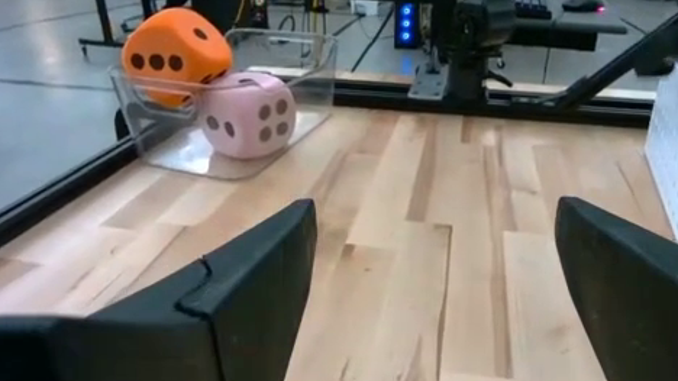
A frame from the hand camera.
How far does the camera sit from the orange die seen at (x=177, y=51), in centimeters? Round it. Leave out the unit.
48
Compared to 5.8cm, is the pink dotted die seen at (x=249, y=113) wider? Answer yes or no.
Yes
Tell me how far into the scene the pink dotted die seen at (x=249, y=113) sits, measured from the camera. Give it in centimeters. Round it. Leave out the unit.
50
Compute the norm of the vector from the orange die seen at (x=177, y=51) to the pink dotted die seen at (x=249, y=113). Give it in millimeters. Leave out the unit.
95
